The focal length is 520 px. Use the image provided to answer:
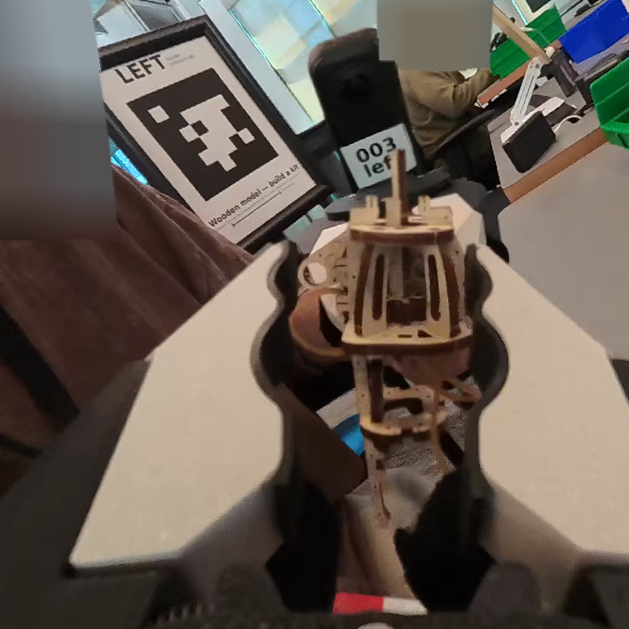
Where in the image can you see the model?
(400,298)

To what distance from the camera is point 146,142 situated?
68.3 centimetres

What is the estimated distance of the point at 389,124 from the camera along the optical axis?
284mm

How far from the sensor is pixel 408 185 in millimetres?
279

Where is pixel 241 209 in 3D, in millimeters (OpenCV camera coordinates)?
(-91, -146, 730)

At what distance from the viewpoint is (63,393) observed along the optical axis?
310mm

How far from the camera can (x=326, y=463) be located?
0.408 meters

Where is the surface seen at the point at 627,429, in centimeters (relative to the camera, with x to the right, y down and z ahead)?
(4.8, 1.7, 7.3)

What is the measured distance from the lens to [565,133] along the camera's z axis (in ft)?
2.845

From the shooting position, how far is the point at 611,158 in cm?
63.8

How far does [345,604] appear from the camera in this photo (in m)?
0.289

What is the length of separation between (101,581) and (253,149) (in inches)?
29.53
